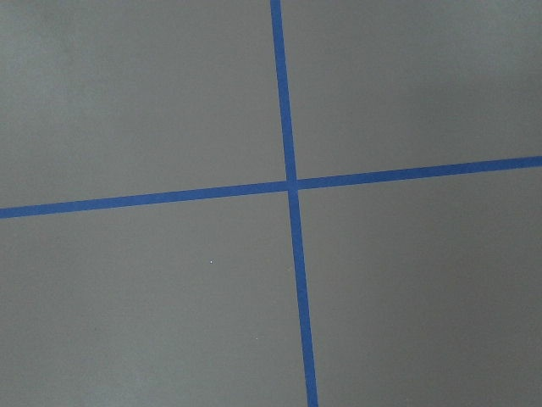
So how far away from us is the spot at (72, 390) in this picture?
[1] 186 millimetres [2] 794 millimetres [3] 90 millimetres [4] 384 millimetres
[4] 384 millimetres
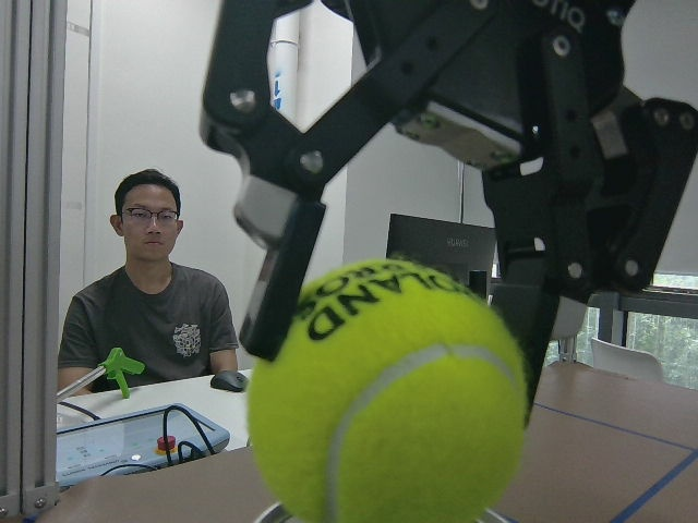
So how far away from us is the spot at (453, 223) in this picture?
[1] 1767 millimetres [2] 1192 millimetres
[2] 1192 millimetres
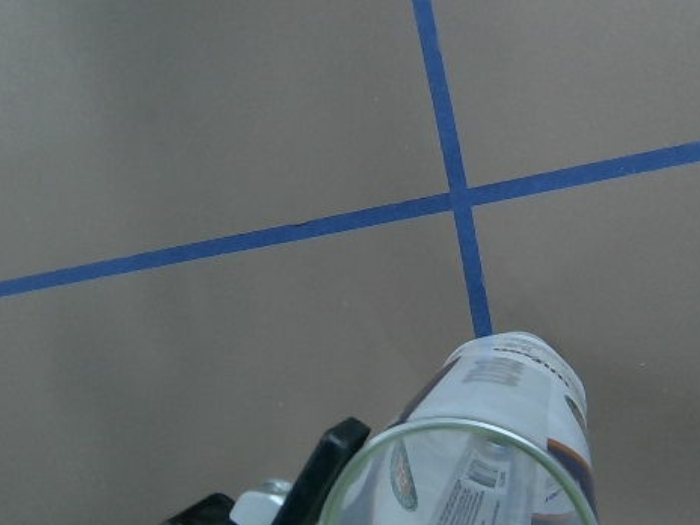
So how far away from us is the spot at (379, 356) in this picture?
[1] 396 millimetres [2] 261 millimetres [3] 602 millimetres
[1] 396 millimetres
